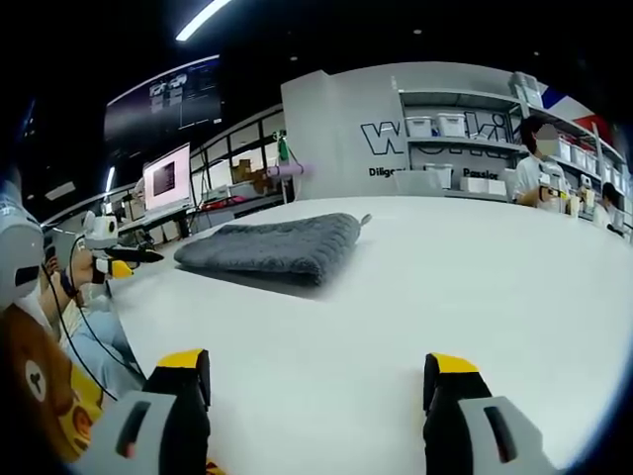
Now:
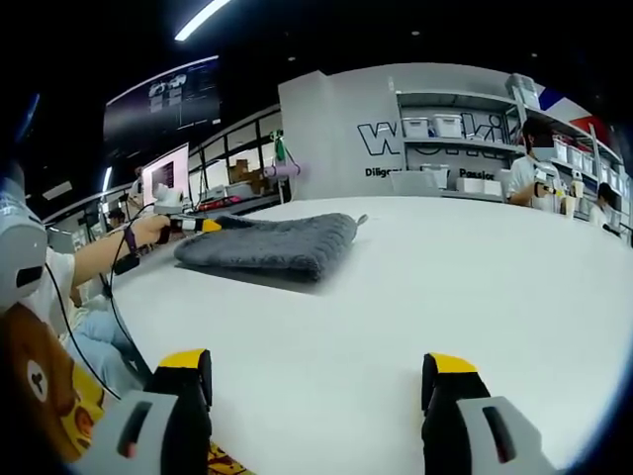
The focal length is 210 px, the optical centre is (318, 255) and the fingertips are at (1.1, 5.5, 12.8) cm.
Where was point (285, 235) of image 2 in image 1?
[286, 235]
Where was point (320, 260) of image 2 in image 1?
[322, 263]
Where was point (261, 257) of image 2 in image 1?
[260, 260]
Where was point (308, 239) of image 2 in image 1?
[309, 241]
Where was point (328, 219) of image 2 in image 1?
[331, 219]
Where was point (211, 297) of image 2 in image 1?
[209, 301]
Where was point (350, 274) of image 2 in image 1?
[353, 276]
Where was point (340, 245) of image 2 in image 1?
[343, 246]
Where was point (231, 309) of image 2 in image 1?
[229, 314]
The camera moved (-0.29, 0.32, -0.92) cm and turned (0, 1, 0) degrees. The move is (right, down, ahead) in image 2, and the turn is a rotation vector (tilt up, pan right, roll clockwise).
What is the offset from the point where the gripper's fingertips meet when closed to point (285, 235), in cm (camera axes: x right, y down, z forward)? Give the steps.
In image 1: (286, 235)
Lens distortion: small
Corrected for the turn = (286, 235) rotated by (0, -1, 0) degrees = (282, 235)
Parallax in x = 282 - 285 = -3 px, too small to triangulate
Estimated depth ~ 34.8 cm
Right of the camera = (x - centre x) * depth / focal length = (285 - 318) * 34.8 / 210 = -5.5 cm
Down from the camera = (y - centre y) * depth / focal length = (235 - 255) * 34.8 / 210 = -3.3 cm
From the fingertips = (right, down, depth) - fingertips = (-5.5, -3.3, 34.8) - (1.1, 5.5, 12.8) = (-6.6, -8.8, 22.0) cm
Is that point where the fingertips would close? no
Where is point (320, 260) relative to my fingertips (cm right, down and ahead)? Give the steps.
In image 1: (322, 263)
Lens distortion: small
Corrected for the turn = (322, 263) rotated by (0, -1, 0) degrees = (318, 263)
Parallax in y = 263 - 260 = 3 px, too small to triangulate
Estimated depth ~ 24.3 cm
Right of the camera = (x - centre x) * depth / focal length = (320 - 318) * 24.3 / 210 = 0.2 cm
Down from the camera = (y - centre y) * depth / focal length = (260 - 255) * 24.3 / 210 = 0.6 cm
From the fingertips = (right, down, depth) - fingertips = (0.2, 0.6, 24.3) - (1.1, 5.5, 12.8) = (-0.9, -4.9, 11.5) cm
Is that point where the fingertips would close? no
